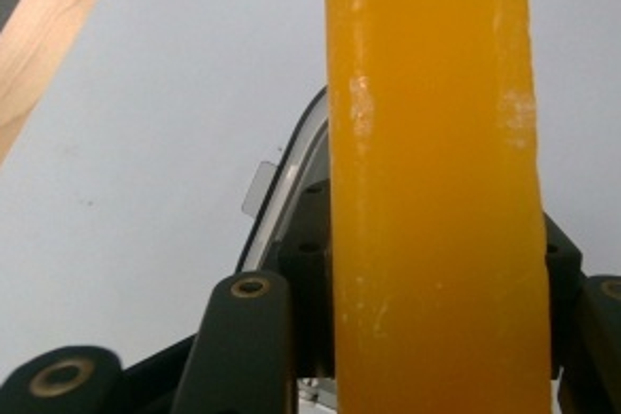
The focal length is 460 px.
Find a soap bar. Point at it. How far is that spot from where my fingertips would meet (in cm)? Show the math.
Where the fingertips would meet: at (399, 209), depth ≈ 10.8 cm
Soap bar: at (439, 277), depth ≈ 7.3 cm
Forward = object depth − fingertip depth = 7.3 − 10.8 = -3.5 cm
Right of the fingertips ≈ 0.5 cm
Down from the fingertips ≈ 1.2 cm
Straight-line distance = √(forward² + right² + down²) = √((-3.5)² + 0.5² + 1.2²) = 3.7 cm
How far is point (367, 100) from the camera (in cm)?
7.5
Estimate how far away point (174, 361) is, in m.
0.073
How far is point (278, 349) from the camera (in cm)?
6.3
